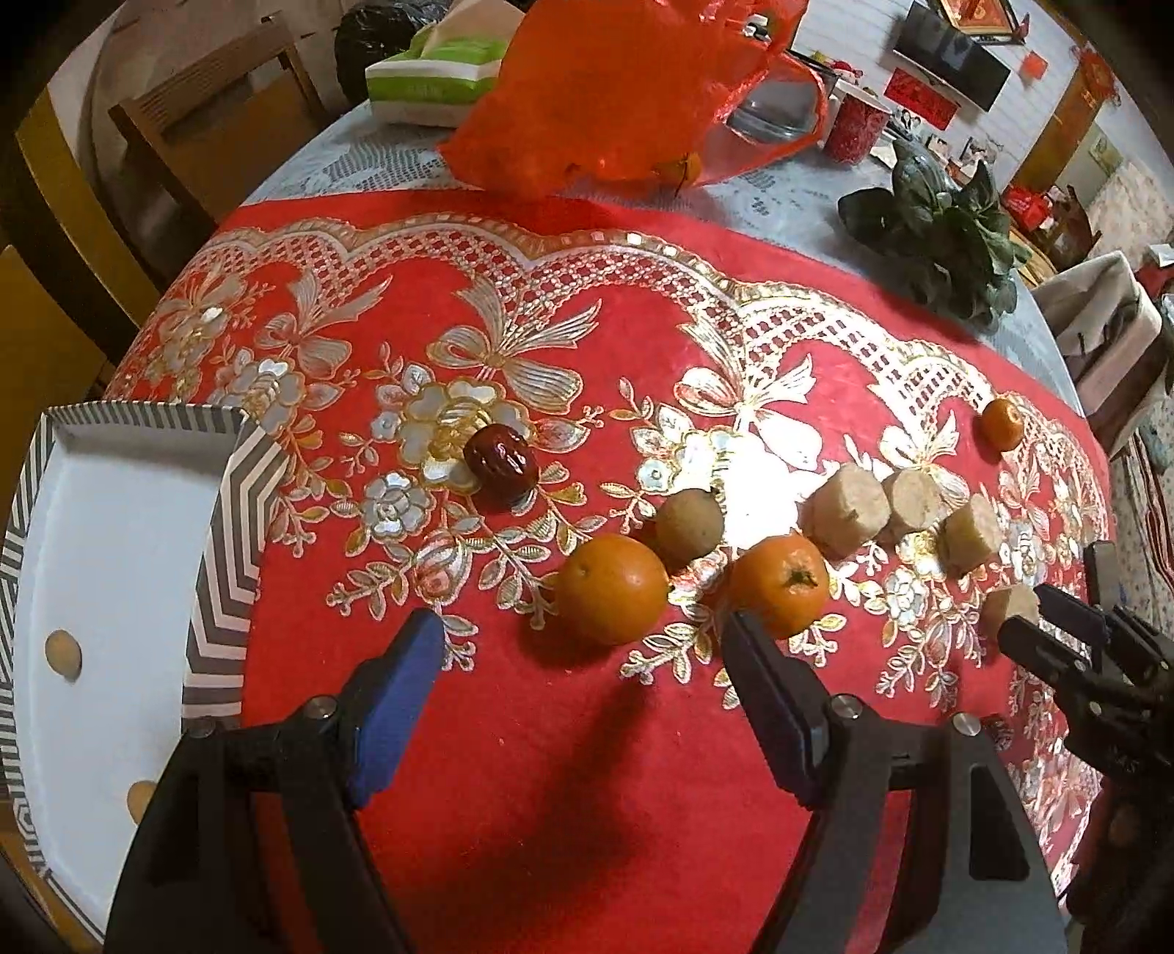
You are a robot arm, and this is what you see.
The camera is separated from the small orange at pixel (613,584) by 12.3 cm.
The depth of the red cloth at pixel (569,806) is 12.4 cm.
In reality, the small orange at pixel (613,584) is 3.2 cm wide.
